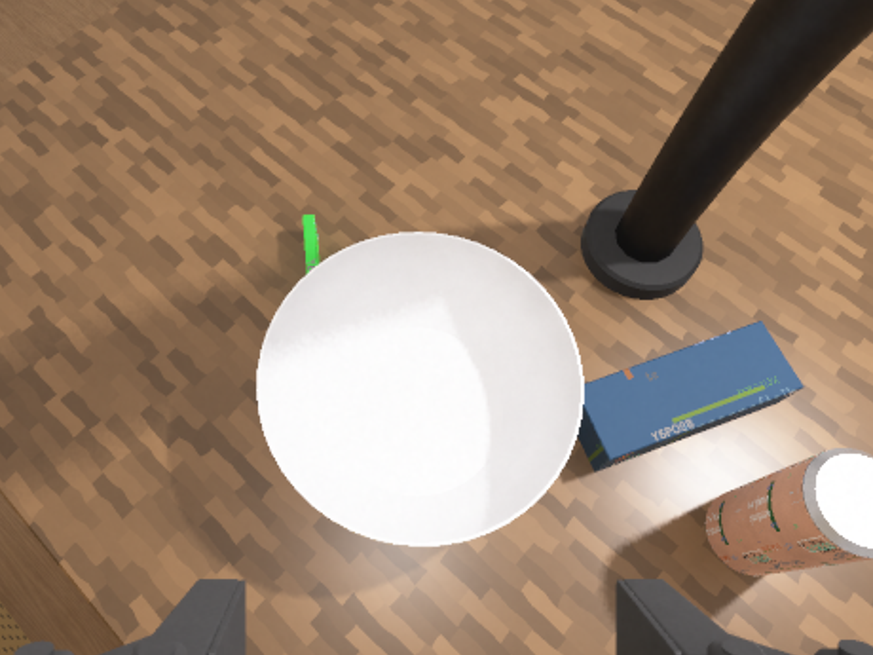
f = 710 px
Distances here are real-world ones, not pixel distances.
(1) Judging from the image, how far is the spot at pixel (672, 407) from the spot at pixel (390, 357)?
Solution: 0.195 metres
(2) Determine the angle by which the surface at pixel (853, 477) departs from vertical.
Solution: 90°
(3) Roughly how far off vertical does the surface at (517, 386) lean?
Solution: 45°
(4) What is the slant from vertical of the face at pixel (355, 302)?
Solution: 35°
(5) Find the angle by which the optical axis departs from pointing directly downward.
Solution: 23°
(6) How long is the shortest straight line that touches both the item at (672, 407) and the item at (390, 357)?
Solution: 0.013 metres
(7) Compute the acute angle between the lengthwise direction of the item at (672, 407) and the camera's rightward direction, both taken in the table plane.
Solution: 21°
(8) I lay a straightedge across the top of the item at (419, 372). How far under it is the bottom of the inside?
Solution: 0.075 metres
